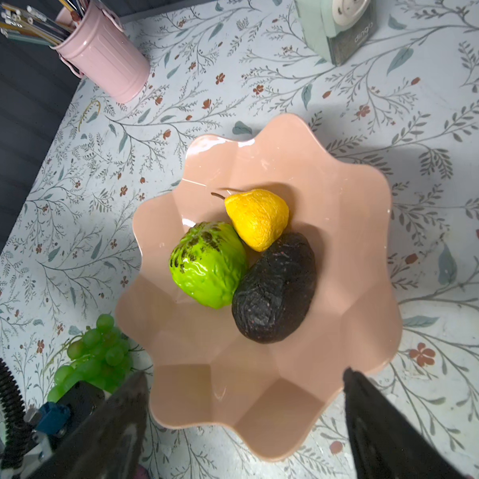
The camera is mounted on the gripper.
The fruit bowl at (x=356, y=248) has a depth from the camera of 0.207 metres.
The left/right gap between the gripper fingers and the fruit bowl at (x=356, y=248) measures 0.086 metres right.
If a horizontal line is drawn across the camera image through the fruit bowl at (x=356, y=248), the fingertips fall below it.
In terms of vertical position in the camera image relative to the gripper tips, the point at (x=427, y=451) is further down.
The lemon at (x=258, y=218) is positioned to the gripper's right.
